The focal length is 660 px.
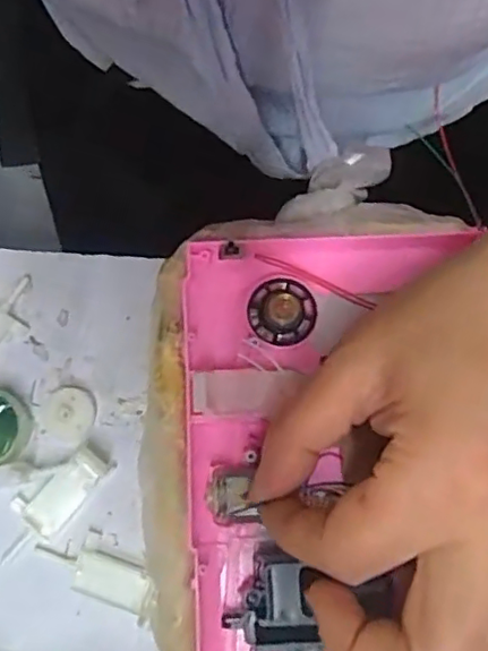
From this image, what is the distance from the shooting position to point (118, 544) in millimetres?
285

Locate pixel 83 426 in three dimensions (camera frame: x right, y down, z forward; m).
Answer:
(-0.071, 0.044, 0.293)

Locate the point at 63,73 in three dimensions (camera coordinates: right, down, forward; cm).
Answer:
(-11.6, -16.2, 41.4)

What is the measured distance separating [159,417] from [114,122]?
25.2cm

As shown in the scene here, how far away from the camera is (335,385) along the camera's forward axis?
0.211 meters

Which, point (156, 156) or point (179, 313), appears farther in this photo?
point (156, 156)

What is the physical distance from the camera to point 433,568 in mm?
186

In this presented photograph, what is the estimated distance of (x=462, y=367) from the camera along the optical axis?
0.188 metres

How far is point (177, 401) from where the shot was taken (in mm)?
259

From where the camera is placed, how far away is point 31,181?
2.736ft

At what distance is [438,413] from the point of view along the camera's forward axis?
182 millimetres

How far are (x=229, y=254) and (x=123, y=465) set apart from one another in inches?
4.12

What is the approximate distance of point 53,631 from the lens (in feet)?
0.912

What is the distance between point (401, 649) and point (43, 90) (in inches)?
14.66

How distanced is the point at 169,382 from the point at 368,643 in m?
0.116

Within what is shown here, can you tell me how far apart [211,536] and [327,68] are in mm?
196

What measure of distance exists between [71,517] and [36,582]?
0.030 metres

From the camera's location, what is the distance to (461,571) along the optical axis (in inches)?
7.14

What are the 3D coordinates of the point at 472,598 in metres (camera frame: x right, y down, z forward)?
(0.060, 0.071, 0.179)
